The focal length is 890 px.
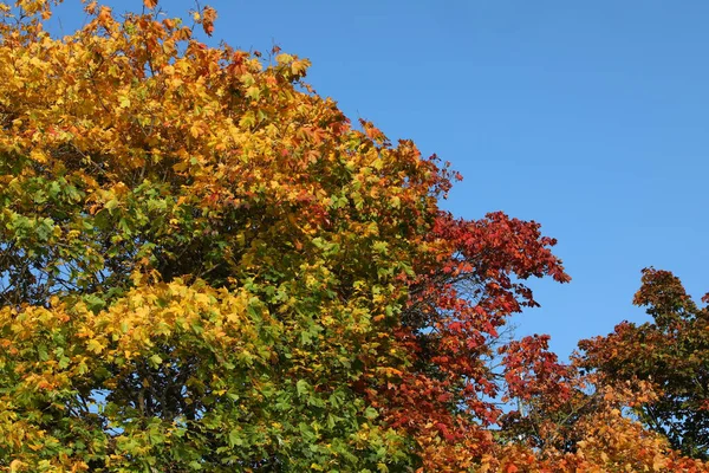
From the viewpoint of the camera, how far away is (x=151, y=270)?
13883 millimetres

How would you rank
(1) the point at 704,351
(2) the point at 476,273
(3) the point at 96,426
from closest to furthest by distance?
(3) the point at 96,426 → (2) the point at 476,273 → (1) the point at 704,351

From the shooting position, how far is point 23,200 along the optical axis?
1312 centimetres

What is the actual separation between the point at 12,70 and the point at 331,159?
5.59m

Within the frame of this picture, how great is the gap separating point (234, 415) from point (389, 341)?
4.68 metres

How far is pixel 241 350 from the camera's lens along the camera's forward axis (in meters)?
12.5

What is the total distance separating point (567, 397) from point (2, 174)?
17.1 meters

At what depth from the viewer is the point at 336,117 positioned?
53.4ft

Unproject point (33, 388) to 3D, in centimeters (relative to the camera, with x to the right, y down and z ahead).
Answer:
(-425, 201, 1176)

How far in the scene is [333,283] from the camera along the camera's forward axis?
14.6m

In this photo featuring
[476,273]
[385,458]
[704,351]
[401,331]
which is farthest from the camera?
[704,351]

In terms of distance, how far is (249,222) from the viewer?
14773 millimetres

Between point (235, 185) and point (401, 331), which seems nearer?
point (235, 185)

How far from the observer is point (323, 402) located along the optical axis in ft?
45.8

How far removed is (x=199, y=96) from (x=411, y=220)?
17.7ft

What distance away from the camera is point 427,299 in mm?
21875

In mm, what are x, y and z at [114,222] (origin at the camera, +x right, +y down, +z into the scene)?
(-3704, -209, 13656)

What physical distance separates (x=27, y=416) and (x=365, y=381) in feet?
23.5

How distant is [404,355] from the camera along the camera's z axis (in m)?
17.4

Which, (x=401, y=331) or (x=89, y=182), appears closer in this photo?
(x=89, y=182)

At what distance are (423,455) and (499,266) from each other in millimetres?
9163

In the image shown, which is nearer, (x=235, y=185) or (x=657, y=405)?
(x=235, y=185)

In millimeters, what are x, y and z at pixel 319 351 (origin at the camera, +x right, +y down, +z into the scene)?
(-598, 1978, 15219)
